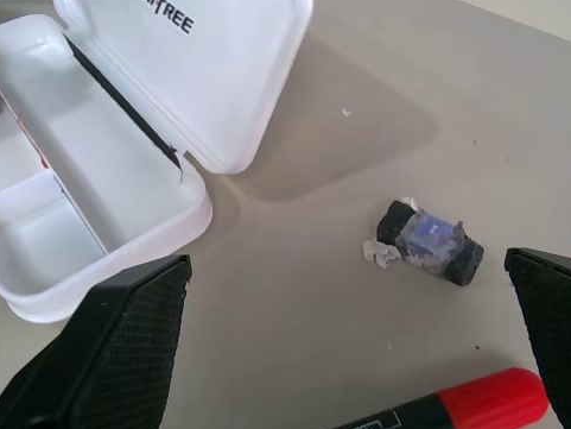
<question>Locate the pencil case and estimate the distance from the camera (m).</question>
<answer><166, 73>, 0.22 m</answer>
